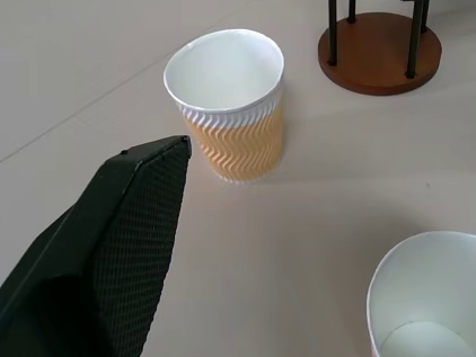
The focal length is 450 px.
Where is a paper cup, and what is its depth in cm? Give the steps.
Location: (223, 80)
Edges: (205, 36), (275, 164)
Apparent size = sqrt((275 - 205)^2 + (164 - 36)^2) = 146 px
Physical size ≈ 9.6 cm
Depth = focal length * physical size / apparent size = 450 * 9.6 / 146 = 29.6 cm
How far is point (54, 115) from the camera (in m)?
0.387
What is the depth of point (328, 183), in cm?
31.3
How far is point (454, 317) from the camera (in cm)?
21.1
